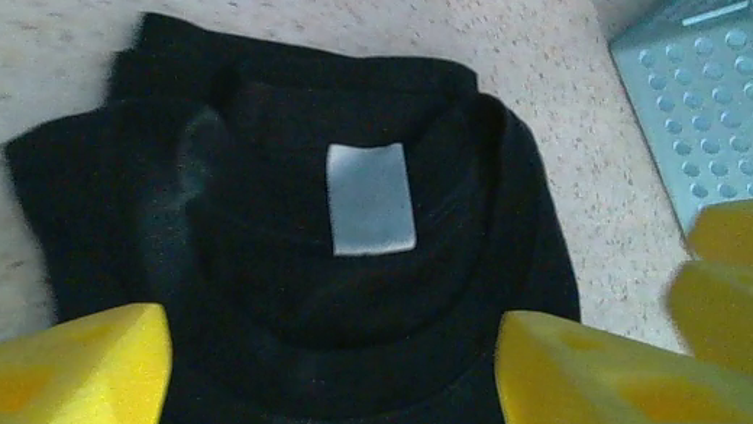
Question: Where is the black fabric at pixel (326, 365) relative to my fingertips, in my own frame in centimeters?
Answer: 0.2 left / 7.1 down / 5.5 forward

